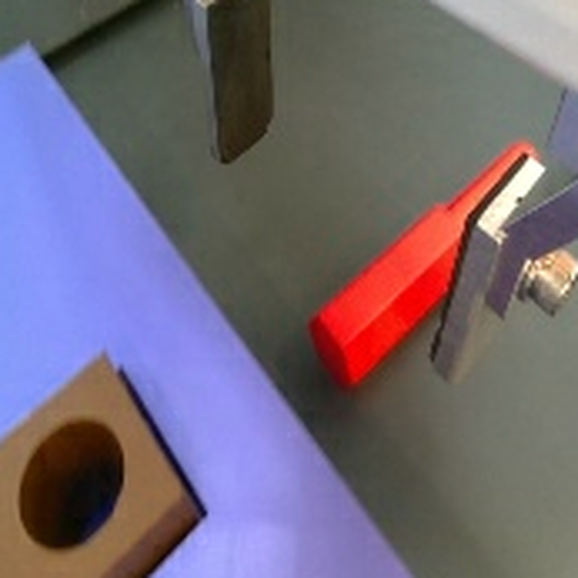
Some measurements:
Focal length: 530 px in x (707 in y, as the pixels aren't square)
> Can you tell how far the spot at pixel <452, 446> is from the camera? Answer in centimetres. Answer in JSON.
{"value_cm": 16.2}
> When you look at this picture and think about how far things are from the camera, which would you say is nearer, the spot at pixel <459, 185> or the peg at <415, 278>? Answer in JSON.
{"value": "peg at <415, 278>"}
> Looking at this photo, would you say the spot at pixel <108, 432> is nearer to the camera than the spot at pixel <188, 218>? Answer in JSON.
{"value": true}
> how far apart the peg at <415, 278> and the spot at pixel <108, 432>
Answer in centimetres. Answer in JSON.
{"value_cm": 10.3}
